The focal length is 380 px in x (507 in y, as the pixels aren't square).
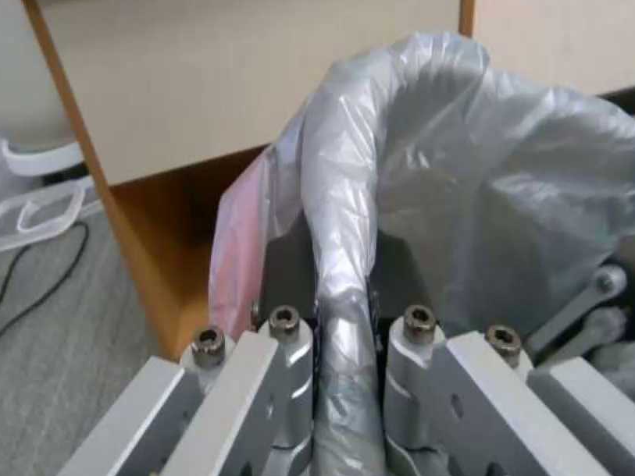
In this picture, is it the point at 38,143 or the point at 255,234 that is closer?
the point at 255,234

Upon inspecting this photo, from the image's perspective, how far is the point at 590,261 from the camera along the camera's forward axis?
16.7 cm

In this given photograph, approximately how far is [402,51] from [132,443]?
11.5 centimetres

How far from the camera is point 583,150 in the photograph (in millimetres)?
148

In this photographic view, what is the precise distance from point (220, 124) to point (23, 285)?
66.3 cm

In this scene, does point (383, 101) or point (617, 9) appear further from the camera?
point (617, 9)

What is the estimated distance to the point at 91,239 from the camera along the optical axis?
32.59 inches

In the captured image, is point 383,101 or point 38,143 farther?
point 38,143

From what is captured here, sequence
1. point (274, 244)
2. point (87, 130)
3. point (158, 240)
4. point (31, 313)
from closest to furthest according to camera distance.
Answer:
point (274, 244), point (87, 130), point (158, 240), point (31, 313)

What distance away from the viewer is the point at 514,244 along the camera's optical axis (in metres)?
0.167

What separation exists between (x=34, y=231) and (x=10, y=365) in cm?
33.1

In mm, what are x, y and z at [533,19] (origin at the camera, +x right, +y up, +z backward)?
(412, 314, -742)

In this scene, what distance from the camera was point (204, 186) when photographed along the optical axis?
737 millimetres

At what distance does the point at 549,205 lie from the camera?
0.158m

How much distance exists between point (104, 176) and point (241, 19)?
0.604 feet

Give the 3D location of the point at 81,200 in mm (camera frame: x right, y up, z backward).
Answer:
(-585, 70, -910)

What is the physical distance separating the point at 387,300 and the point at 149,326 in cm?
63.2

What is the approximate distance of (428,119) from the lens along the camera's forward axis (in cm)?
14.0

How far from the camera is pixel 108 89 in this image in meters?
0.334

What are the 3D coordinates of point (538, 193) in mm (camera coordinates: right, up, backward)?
(88, 14, -157)

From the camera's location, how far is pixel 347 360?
0.330 ft

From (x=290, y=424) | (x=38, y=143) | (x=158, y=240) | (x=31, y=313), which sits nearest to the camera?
(x=290, y=424)

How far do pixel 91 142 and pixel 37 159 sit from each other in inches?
30.28
